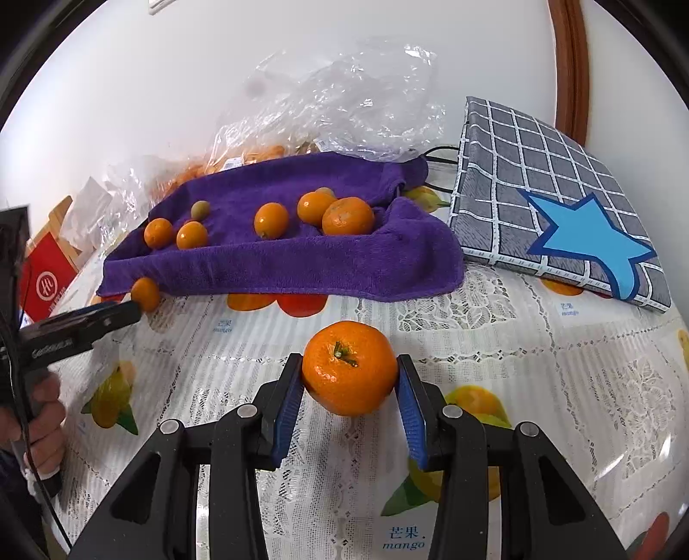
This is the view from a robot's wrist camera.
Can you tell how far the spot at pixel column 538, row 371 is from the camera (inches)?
4.6
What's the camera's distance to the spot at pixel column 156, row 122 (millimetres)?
405
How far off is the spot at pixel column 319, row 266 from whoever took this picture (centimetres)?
17.2
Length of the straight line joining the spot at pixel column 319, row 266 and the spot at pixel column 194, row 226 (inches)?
6.1
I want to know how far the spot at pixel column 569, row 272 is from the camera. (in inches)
5.6
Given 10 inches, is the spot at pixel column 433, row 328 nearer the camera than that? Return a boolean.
True
